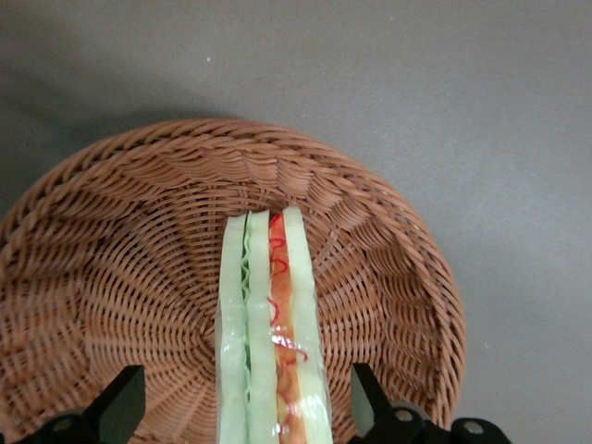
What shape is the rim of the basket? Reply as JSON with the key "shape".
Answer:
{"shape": "round"}
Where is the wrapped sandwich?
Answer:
The wrapped sandwich is in the woven basket.
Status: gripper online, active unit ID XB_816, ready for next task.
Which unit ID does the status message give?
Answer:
The active unit ID is XB_816.
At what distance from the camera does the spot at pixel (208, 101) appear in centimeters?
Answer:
22.6
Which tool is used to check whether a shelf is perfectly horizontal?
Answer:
A spirit level
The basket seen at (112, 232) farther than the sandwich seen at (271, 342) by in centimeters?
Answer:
6.8
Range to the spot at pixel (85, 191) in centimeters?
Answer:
19.4
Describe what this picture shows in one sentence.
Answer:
A gripper with two black fingers is over a brown woven basket holding a sandwich in clear wrapping, on a plain grey surface.
